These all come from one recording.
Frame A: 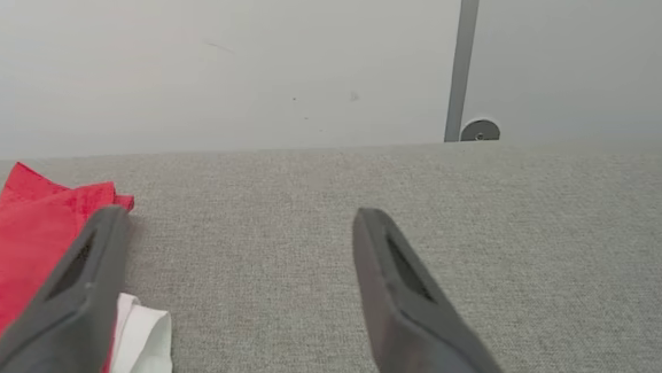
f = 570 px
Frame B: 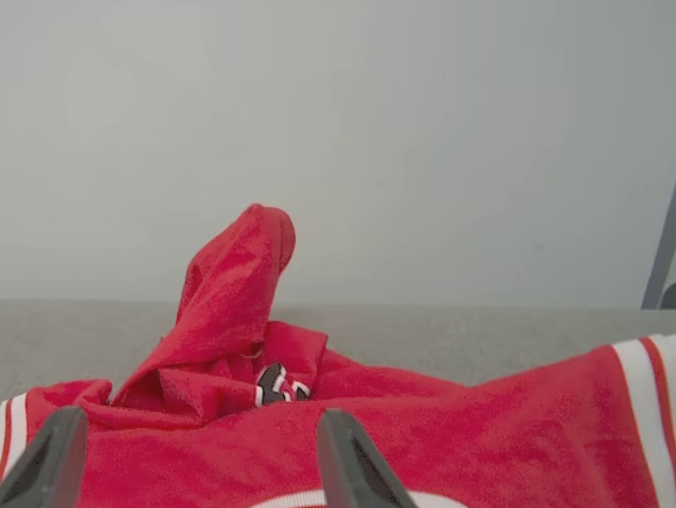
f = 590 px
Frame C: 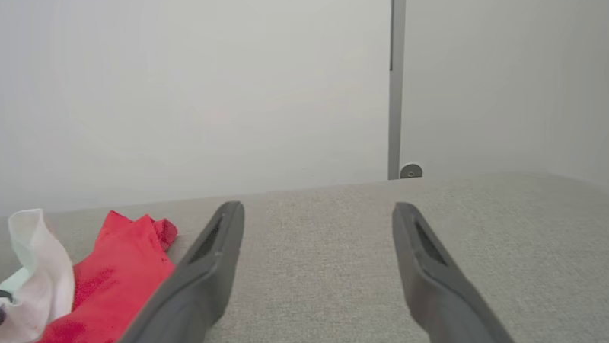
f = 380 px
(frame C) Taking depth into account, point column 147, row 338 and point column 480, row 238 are 325 millimetres apart.
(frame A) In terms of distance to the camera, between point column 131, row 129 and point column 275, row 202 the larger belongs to point column 131, row 129.
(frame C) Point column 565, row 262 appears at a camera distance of 303 millimetres.
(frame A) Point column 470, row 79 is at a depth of 610 millimetres.
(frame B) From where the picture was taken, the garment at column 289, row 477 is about 232 millimetres away.
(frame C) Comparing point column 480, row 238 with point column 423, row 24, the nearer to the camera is point column 480, row 238.
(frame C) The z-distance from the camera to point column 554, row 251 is 318 millimetres.
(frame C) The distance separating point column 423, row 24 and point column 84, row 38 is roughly 505 millimetres.
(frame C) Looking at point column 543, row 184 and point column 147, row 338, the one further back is point column 543, row 184.
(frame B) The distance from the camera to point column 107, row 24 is 557 millimetres.
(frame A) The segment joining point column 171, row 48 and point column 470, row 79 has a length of 309 millimetres.
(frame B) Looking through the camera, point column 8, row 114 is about 602 millimetres away.
